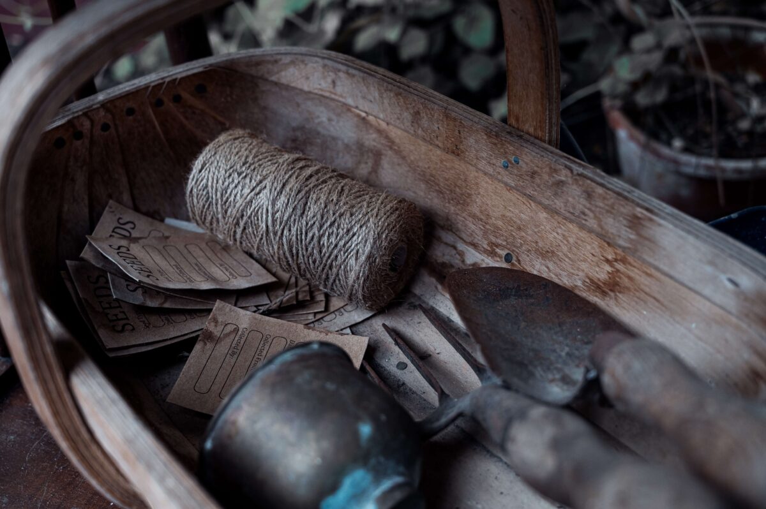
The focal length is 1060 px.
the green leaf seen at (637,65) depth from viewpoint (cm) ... 84.7
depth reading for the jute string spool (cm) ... 53.8
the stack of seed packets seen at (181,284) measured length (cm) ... 16.0
